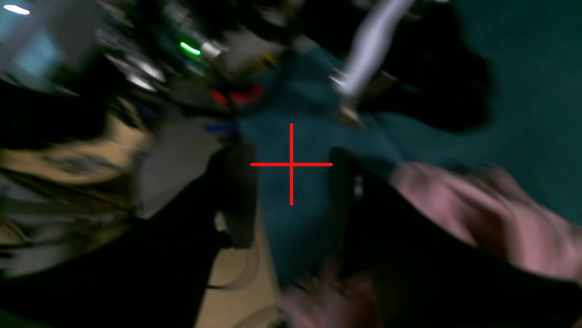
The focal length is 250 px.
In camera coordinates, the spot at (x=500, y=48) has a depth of 237 millimetres.
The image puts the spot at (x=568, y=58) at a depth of 209 millimetres.
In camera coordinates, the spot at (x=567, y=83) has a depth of 203 millimetres.
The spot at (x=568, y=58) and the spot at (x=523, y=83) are 38 millimetres apart.
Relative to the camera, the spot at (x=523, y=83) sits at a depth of 218 millimetres.
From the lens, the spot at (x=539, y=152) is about 196 millimetres away.
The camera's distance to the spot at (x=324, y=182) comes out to 244 millimetres.
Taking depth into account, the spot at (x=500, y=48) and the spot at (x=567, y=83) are 63 millimetres apart.
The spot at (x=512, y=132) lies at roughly 209 millimetres from the camera.
